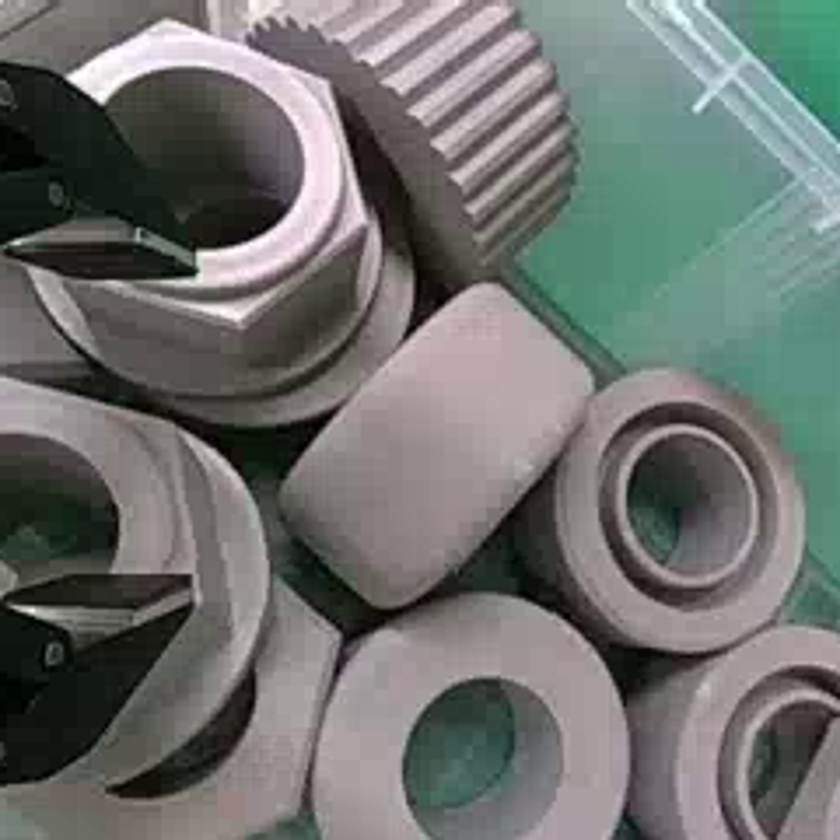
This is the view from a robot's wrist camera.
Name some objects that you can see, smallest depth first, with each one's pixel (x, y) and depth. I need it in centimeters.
- gray hex flanged nut: [414, 474]; 20.1 cm
- gray hex flanged nut: [260, 785]; 20.3 cm
- gray hex flanged nut: [467, 103]; 21.0 cm
- gray hex flanged nut: [250, 148]; 21.7 cm
- gray hex flanged nut: [568, 778]; 22.8 cm
- gray hex flanged nut: [736, 488]; 27.7 cm

